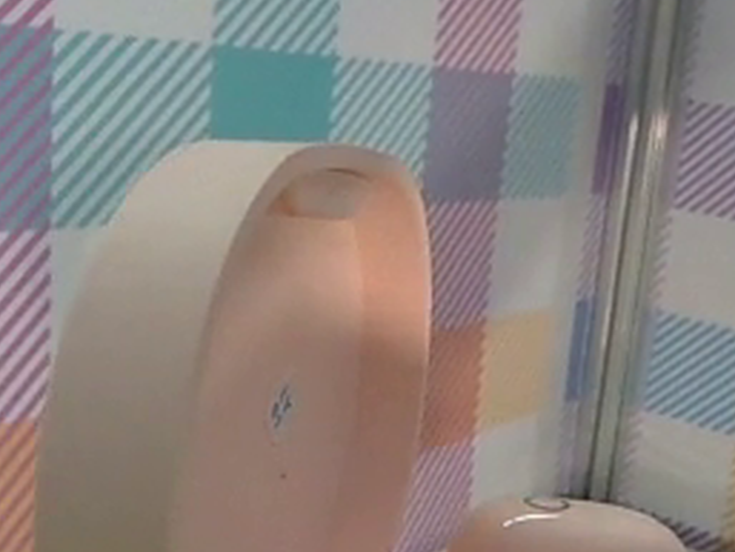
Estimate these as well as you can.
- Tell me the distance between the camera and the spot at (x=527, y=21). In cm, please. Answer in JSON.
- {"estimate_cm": 78.6}
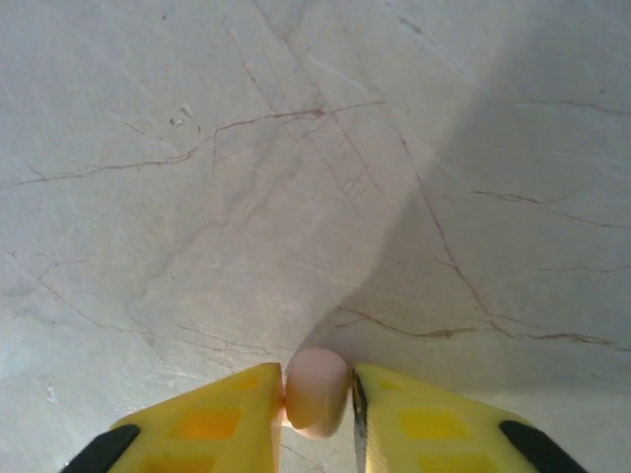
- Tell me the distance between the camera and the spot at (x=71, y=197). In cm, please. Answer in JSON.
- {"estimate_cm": 11.9}
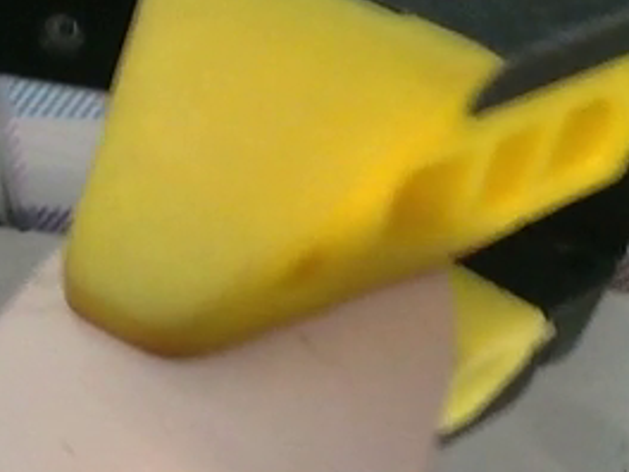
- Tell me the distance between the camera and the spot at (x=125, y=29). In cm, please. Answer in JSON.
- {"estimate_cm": 16.6}
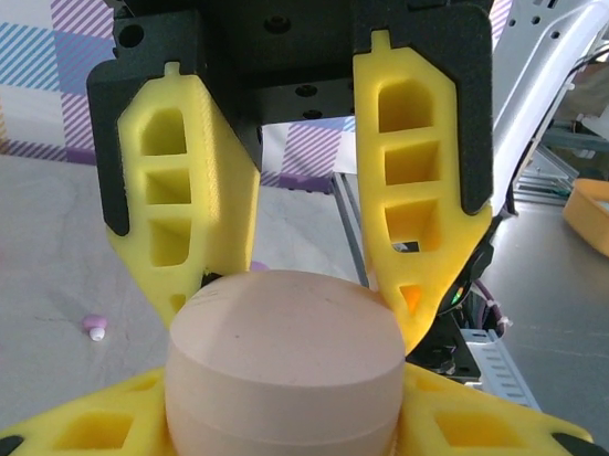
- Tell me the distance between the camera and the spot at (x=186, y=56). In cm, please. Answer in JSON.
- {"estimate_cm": 9.0}
